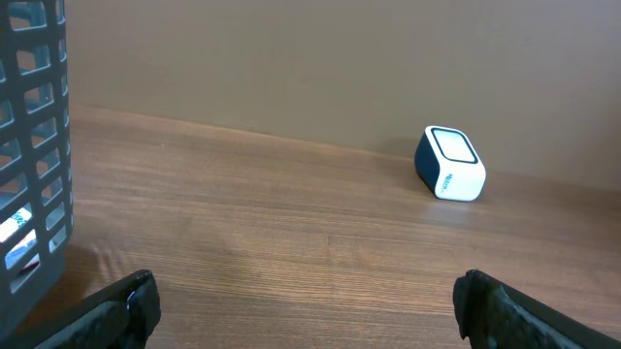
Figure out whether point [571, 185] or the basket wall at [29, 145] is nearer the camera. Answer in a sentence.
Looking at the basket wall at [29, 145] and point [571, 185], what sits nearer the lens is the basket wall at [29, 145].

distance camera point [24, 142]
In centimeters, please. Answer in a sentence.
In this image, the depth of point [24, 142] is roughly 18.3 centimeters.

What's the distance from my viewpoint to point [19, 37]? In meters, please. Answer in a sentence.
The range from the camera to point [19, 37] is 0.164 meters.

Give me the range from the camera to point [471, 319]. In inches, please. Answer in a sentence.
The z-distance from the camera to point [471, 319] is 3.7 inches.

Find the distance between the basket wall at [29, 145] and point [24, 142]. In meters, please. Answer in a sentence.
Measured in 3D, the distance from the basket wall at [29, 145] to point [24, 142] is 0.007 meters.

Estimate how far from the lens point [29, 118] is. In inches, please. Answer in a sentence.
The distance between the lens and point [29, 118] is 7.2 inches.

